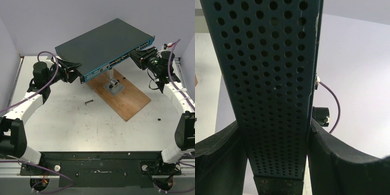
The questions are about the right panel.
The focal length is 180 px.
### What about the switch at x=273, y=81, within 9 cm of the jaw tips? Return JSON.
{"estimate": true}

